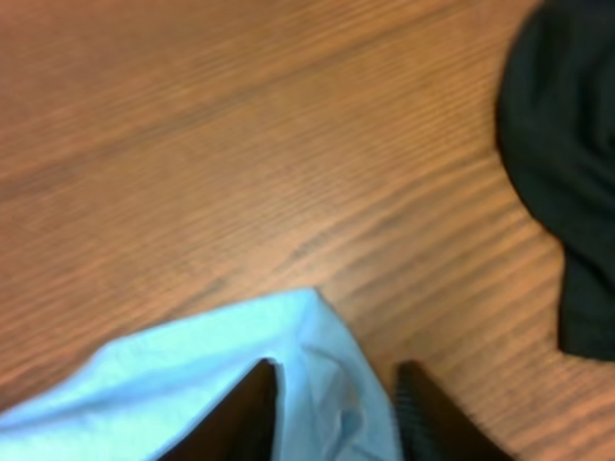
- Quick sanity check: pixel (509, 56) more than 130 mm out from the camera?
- Yes
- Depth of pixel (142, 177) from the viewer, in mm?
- 212 mm
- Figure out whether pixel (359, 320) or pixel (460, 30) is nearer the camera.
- Pixel (359, 320)
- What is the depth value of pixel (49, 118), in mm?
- 223 mm
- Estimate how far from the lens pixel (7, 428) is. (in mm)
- 182 mm
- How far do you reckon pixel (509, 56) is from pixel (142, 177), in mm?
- 199 mm
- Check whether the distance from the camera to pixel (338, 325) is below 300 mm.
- Yes
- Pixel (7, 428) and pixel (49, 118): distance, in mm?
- 147 mm
